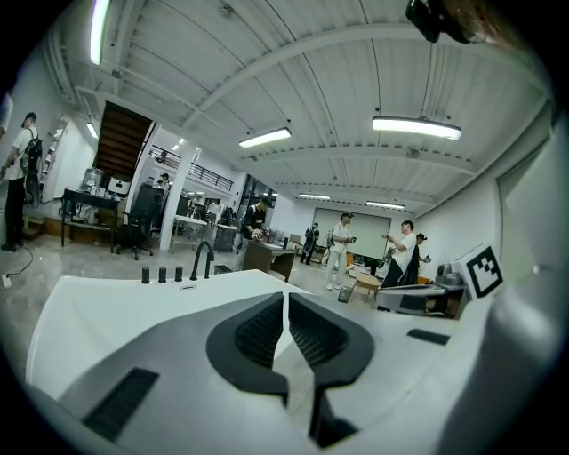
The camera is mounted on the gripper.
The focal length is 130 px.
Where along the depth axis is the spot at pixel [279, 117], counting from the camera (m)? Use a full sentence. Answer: The camera sees the spot at pixel [279, 117] at a depth of 1.95 m.
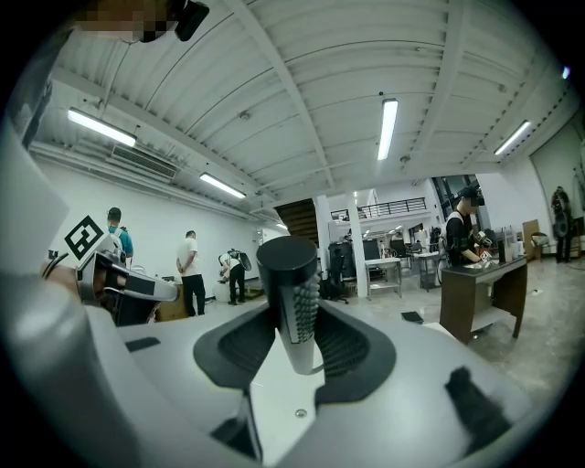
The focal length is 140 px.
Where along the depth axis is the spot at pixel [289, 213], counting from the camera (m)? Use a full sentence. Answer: The camera sees the spot at pixel [289, 213] at a depth of 4.70 m.
